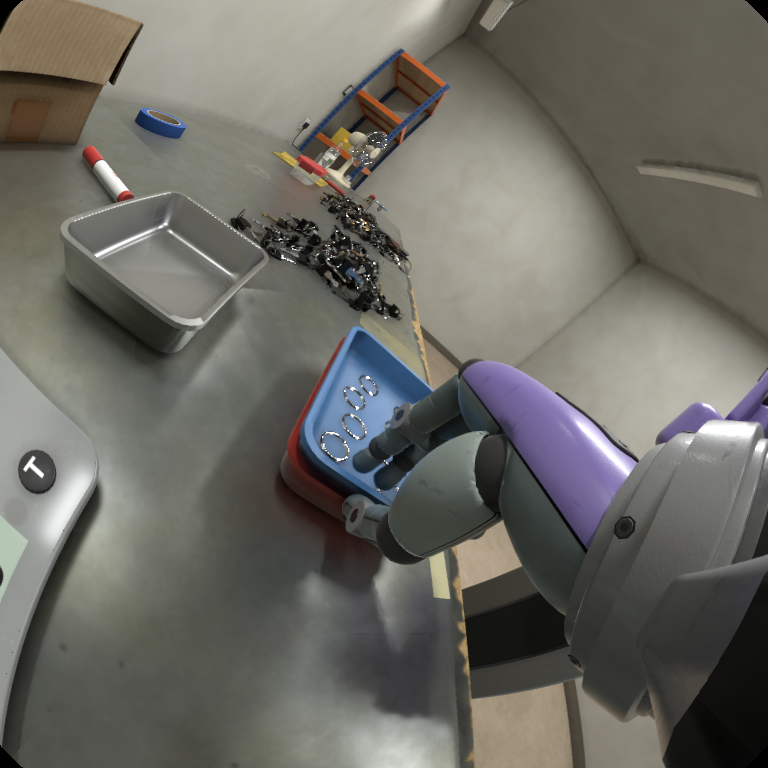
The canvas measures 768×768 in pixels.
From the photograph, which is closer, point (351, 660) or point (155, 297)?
point (351, 660)

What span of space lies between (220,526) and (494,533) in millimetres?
2190

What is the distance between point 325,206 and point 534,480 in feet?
3.031

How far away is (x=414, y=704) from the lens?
121 millimetres

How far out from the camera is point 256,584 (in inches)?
4.94

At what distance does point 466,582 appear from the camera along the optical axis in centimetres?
139.6

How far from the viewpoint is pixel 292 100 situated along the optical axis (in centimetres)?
106.8

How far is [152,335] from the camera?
0.150m

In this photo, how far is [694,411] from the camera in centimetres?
25.1

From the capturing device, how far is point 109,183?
18.4cm

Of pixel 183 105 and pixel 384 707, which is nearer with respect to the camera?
pixel 384 707

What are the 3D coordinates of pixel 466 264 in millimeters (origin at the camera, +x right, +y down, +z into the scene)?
(859, -1244, 3076)

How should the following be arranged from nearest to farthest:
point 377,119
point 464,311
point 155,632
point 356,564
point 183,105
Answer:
point 155,632 → point 356,564 → point 183,105 → point 377,119 → point 464,311

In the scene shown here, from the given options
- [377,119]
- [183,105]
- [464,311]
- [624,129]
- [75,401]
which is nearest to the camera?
[75,401]

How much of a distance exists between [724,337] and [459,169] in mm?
2909

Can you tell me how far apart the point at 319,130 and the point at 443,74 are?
157.4 cm

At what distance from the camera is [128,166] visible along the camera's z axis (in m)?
0.237

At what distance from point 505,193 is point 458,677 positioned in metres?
3.437

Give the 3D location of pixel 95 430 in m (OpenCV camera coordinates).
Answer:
(-0.141, 0.023, 0.109)

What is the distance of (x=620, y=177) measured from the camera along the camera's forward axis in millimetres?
1945

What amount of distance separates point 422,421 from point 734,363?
121.57 inches

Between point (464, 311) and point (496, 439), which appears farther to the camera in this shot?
point (464, 311)

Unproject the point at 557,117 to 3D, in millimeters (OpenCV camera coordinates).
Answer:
(1675, -2573, 1969)
